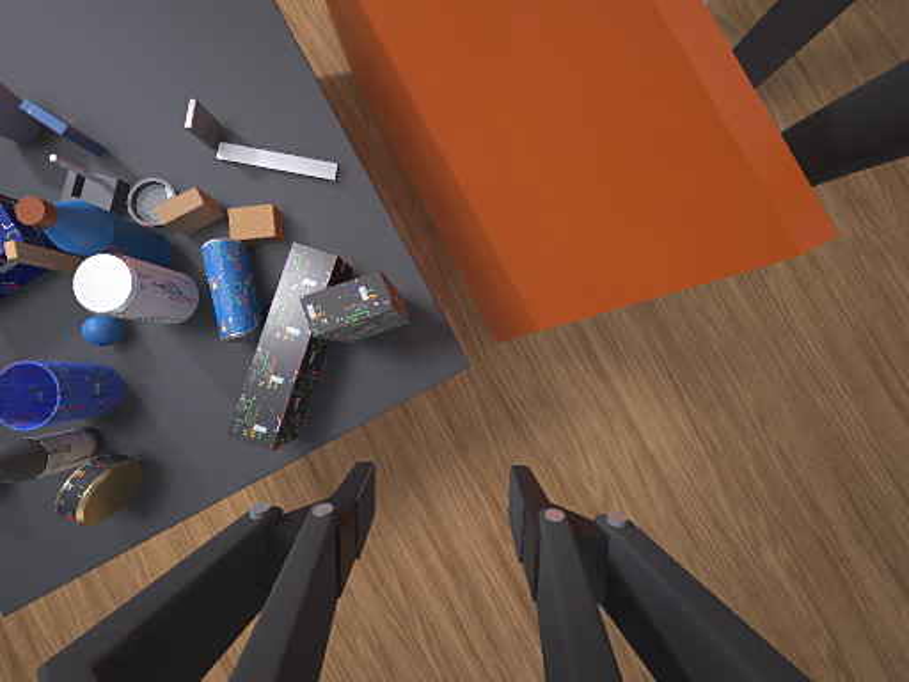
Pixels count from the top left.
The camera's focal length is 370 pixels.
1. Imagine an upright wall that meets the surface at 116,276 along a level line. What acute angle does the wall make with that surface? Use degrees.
approximately 90°
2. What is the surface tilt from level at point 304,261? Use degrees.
approximately 0°
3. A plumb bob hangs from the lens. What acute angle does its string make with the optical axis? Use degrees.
approximately 2°
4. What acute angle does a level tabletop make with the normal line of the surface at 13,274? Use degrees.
approximately 0°
